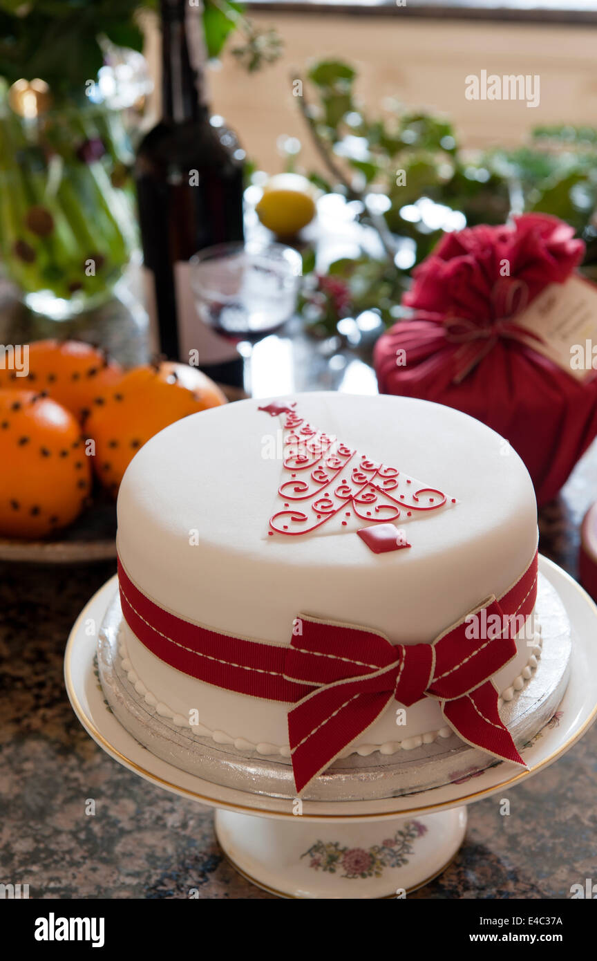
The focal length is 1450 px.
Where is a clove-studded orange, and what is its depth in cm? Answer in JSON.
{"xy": [144, 413], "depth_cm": 90.0}
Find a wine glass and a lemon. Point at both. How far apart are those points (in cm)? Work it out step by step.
Wine glass: pixel (246, 292), depth ≈ 105.2 cm
Lemon: pixel (287, 204), depth ≈ 128.7 cm
Gap across the image ≈ 11.3 cm
Depth gap = 128.7 - 105.2 = 23.5 cm
Total distance = √(gap across the image² + depth gap²) = √(11.3² + 23.5²) = 26.1 cm
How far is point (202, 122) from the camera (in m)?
1.045
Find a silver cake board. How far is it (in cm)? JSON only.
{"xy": [355, 766], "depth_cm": 66.8}
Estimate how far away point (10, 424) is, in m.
0.885
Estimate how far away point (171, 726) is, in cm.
69.2
